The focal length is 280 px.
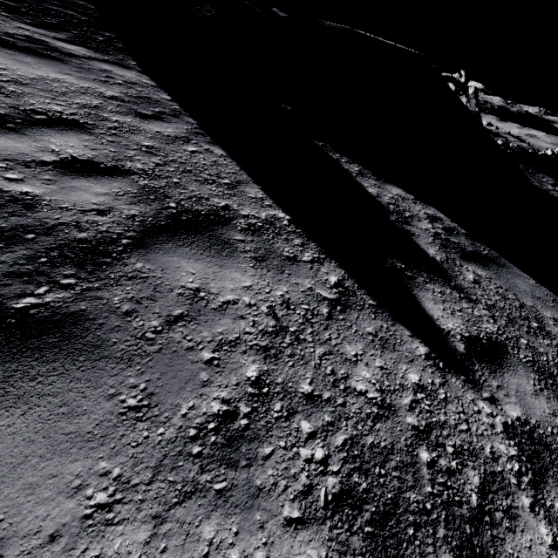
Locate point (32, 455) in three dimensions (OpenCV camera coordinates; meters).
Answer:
(-0.97, 0.70, 1.10)

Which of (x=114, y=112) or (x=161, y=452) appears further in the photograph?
(x=114, y=112)

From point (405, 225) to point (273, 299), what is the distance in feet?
10.4

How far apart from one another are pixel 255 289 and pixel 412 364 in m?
1.37

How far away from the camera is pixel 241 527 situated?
1.15m

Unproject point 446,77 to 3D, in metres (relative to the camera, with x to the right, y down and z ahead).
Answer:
(11.41, -13.72, 18.97)

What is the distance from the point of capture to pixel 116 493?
43.4 inches

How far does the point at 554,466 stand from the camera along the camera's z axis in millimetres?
1900

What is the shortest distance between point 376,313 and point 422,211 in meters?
3.65

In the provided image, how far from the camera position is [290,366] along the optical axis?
1798 millimetres

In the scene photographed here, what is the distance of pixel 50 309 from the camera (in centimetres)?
156

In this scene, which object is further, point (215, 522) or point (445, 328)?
point (445, 328)

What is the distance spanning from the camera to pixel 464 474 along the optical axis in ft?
5.38

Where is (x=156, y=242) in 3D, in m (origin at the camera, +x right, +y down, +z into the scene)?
(-0.98, -0.29, 2.24)

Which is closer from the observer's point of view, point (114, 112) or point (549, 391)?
point (549, 391)

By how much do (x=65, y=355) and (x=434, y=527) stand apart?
6.68ft

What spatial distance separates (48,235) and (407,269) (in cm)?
342

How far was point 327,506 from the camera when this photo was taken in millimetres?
1304

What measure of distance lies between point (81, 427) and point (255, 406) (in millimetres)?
798

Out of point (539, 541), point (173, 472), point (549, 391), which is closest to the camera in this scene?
point (173, 472)

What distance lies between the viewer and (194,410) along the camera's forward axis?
1421mm

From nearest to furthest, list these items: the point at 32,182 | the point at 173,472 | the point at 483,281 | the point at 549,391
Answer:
the point at 173,472 < the point at 32,182 < the point at 549,391 < the point at 483,281

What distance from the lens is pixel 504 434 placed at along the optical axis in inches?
77.2
